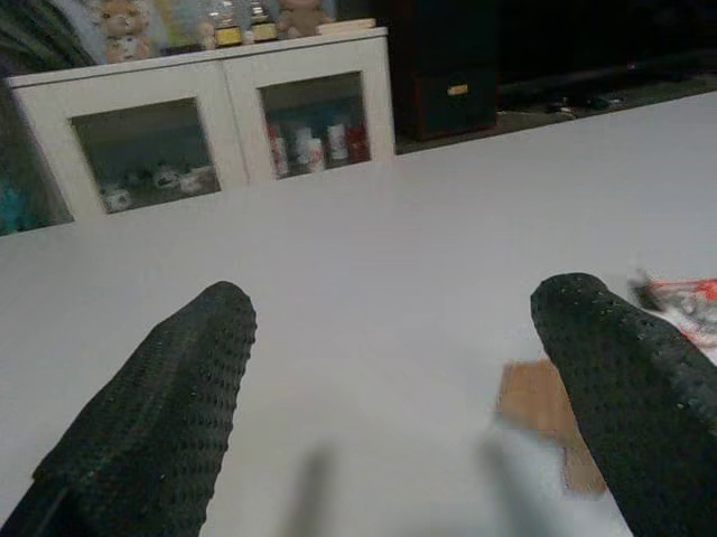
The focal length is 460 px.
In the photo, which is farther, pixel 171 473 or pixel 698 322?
pixel 698 322

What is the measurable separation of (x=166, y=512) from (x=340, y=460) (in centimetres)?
12.8

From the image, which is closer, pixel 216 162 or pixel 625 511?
pixel 625 511

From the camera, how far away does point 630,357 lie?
0.069 meters

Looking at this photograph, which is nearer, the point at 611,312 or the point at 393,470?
the point at 611,312

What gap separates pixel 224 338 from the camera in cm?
7.9

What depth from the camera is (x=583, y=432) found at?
84mm

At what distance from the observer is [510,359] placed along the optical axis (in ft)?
0.723

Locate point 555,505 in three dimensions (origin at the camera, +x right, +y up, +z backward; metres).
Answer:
(0.066, -0.081, -0.154)

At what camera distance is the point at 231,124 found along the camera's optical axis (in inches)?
35.75

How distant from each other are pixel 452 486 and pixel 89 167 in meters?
0.908

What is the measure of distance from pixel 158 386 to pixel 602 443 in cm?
7.2

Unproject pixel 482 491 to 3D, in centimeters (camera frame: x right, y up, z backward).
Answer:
(4.3, -8.1, -16.2)

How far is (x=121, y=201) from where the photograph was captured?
0.898 metres

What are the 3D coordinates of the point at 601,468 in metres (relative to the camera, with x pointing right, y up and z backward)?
(0.043, -0.036, -0.081)

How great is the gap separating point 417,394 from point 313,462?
0.056 m

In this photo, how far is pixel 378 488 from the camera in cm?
16.9

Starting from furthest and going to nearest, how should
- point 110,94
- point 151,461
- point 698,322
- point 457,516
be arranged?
1. point 110,94
2. point 698,322
3. point 457,516
4. point 151,461

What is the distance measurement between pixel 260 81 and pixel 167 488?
37.31 inches

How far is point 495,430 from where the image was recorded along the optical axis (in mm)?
185

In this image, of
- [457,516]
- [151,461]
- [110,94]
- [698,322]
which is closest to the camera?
[151,461]

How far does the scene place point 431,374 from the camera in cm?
21.9
